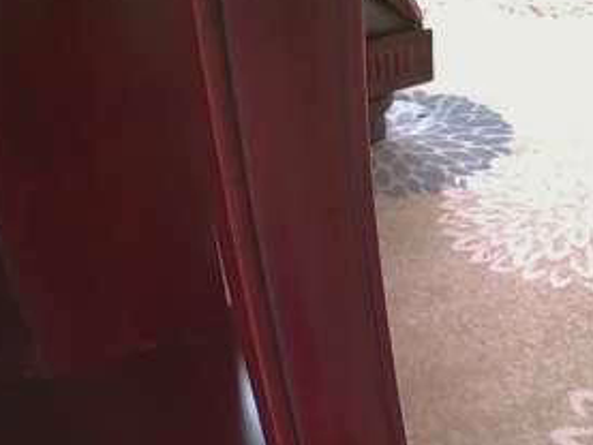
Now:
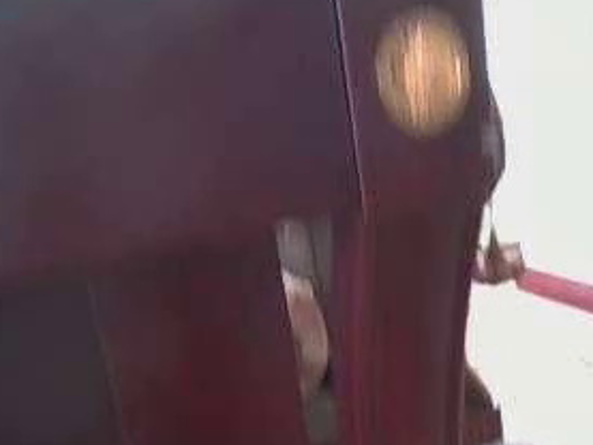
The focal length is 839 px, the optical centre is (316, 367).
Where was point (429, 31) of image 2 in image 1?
out of view
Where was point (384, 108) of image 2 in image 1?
out of view
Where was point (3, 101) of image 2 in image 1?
out of view
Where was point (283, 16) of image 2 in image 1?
out of view
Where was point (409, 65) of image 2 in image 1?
out of view
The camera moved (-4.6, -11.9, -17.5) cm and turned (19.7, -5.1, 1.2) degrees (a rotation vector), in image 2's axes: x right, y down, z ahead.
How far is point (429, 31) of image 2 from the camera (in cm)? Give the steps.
Match in image 1: out of view, so can't triangulate
Depth by eye ~ 34.7 cm
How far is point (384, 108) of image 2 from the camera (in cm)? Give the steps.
Match in image 1: out of view, so can't triangulate
Depth by eye ~ 34.8 cm
